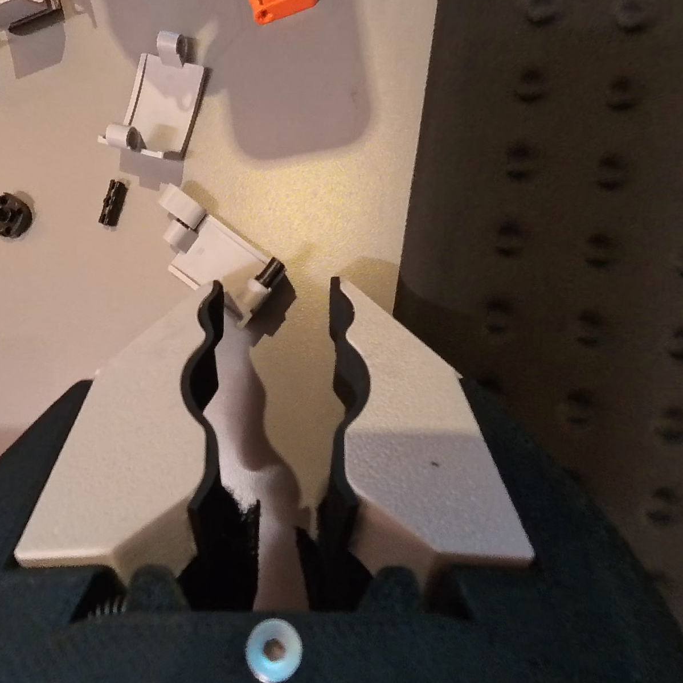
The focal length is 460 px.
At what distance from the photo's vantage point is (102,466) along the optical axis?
7.0cm

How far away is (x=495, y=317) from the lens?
0.137 metres

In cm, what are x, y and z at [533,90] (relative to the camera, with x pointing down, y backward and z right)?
(-7.1, -13.7, 5.2)

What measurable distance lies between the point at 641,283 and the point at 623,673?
0.107m

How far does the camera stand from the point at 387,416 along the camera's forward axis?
86mm

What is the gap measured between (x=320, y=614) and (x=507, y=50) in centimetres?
15.0

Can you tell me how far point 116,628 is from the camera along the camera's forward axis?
1.91 inches

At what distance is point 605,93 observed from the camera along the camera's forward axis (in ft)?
0.449

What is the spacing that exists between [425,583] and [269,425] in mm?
95

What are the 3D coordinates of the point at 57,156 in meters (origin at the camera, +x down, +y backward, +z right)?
(-0.068, -0.154, -0.106)

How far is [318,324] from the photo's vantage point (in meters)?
0.155

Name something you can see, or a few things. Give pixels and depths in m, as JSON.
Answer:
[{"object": "short black pin", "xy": [272, 272], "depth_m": 0.133}]

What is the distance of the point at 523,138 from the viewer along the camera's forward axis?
5.39 inches

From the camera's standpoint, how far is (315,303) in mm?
155
